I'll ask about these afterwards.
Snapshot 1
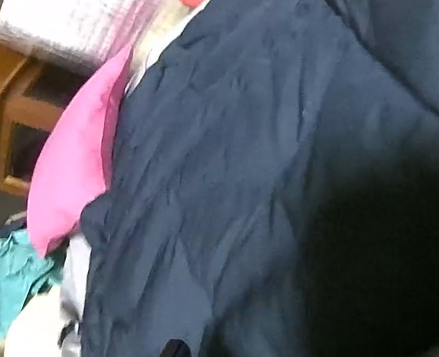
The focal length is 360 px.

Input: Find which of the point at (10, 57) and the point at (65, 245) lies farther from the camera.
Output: I'd go with the point at (10, 57).
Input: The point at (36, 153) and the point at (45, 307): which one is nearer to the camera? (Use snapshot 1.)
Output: Should be the point at (45, 307).
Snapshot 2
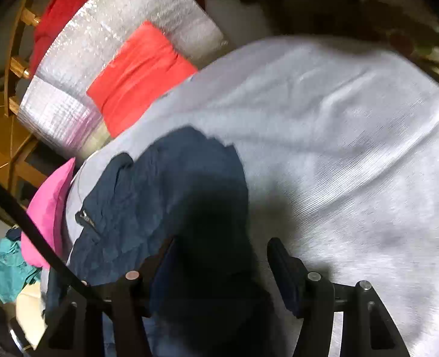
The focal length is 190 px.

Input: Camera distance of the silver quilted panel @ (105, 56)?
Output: That's 543 millimeters.
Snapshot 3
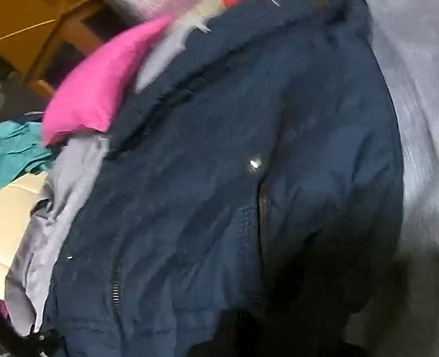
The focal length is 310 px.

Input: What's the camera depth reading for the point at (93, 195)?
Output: Around 440 millimeters.
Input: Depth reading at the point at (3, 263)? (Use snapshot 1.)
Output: Looks like 938 millimeters.
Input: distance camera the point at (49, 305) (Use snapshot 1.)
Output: 825 millimeters or so.
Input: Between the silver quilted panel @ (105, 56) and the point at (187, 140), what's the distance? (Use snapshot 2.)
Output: Roughly 746 millimeters.
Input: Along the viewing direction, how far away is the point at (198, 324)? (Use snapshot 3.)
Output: 158 millimeters from the camera.
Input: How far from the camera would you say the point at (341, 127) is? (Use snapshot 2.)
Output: I'd say 132 millimeters.
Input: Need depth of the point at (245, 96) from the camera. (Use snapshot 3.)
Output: It's about 257 millimeters away.
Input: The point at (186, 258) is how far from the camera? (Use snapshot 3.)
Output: That's 182 millimeters.
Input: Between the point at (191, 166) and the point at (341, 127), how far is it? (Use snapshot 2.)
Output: Around 140 millimeters, point to point.
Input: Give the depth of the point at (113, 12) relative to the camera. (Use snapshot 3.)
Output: The depth is 1130 millimeters.
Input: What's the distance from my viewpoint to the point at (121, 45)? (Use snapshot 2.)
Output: 530 millimeters, roughly.
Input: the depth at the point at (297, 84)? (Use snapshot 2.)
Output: 194 millimeters.
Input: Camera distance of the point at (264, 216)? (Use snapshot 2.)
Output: About 136 millimeters.
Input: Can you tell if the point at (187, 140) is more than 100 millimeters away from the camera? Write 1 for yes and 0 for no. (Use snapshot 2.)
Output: 1
